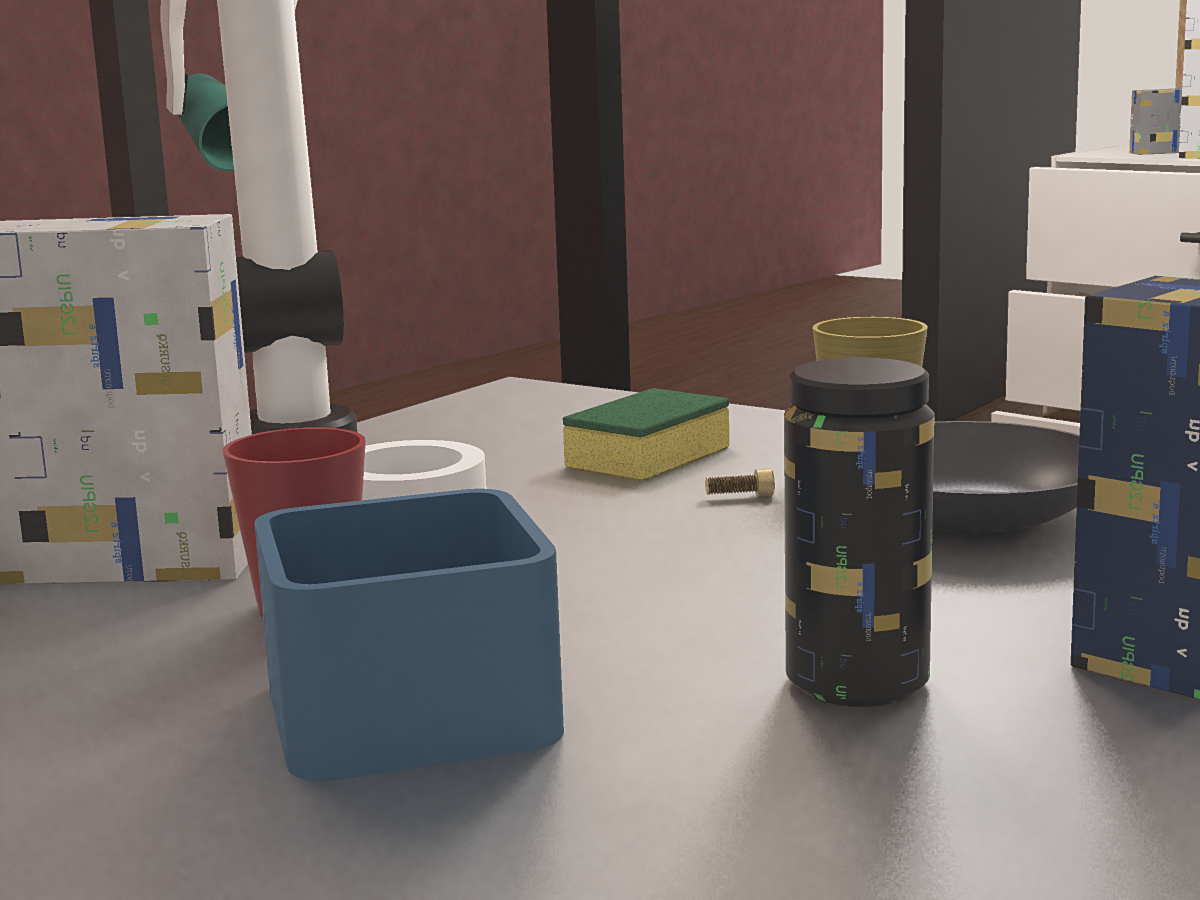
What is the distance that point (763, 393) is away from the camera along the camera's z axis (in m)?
4.147

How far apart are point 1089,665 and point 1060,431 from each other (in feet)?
1.036

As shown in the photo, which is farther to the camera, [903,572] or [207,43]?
[207,43]

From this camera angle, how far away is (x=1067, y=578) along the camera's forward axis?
918mm

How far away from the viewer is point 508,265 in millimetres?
4758

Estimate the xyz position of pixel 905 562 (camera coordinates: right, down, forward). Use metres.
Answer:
(0.136, 0.050, 0.740)

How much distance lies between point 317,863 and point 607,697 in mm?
187

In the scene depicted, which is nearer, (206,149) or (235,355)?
(235,355)

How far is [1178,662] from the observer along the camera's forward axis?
75.7cm

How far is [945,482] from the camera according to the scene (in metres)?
1.087

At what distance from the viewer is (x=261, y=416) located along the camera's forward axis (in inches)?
47.22

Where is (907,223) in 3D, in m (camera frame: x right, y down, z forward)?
(0.676, -0.498, 3.662)

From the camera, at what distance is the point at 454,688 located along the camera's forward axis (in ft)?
2.324

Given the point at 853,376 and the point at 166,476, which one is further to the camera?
the point at 166,476

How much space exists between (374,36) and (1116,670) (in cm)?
378.7

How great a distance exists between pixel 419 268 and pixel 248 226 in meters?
3.371

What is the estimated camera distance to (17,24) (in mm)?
3579

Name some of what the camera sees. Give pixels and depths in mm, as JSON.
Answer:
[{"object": "bolt", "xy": [743, 484], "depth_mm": 1086}, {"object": "jar", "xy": [858, 530], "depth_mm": 732}]
